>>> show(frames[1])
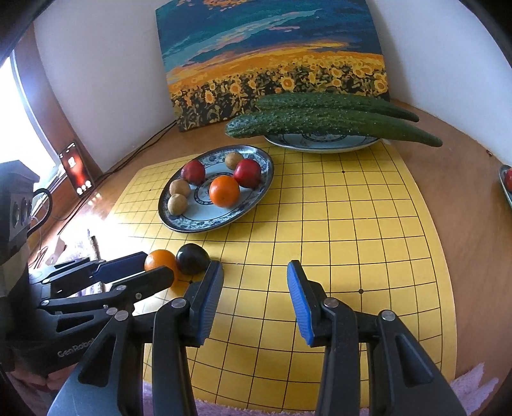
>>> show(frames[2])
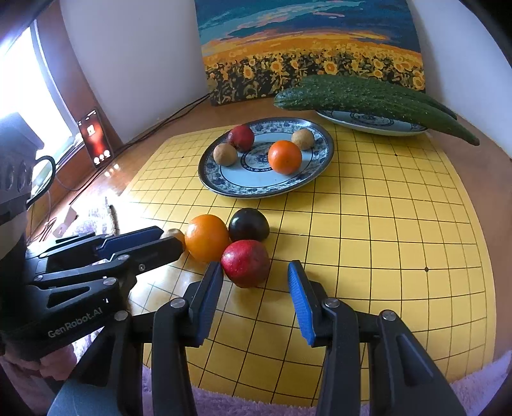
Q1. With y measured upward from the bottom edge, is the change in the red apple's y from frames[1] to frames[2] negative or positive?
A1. negative

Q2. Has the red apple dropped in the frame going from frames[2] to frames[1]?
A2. no

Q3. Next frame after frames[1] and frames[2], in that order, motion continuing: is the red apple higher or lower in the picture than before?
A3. lower

